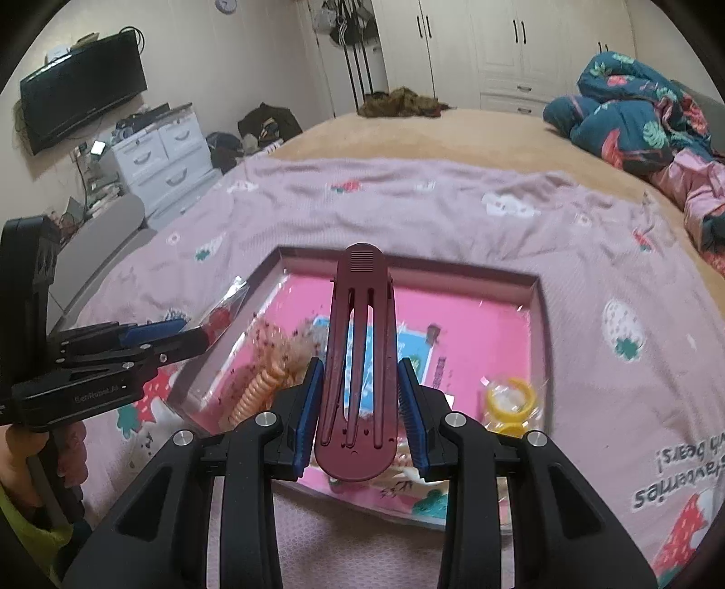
The camera is separated from the surface at (446, 255) by 31.2 cm.
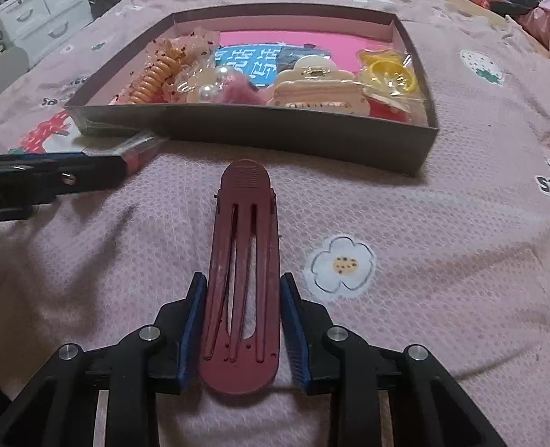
The camera is separated from the surface at (110, 142) by 19.8 cm.
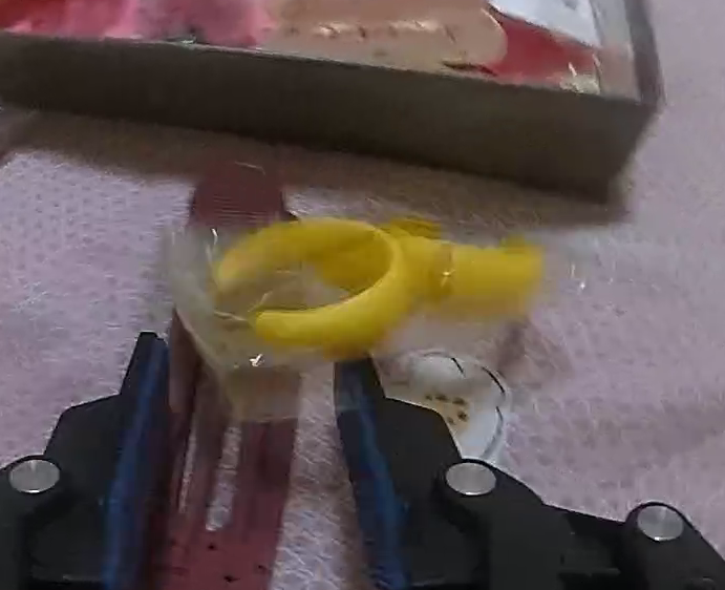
The camera is separated from the surface at (28, 586) by 6.0 cm.
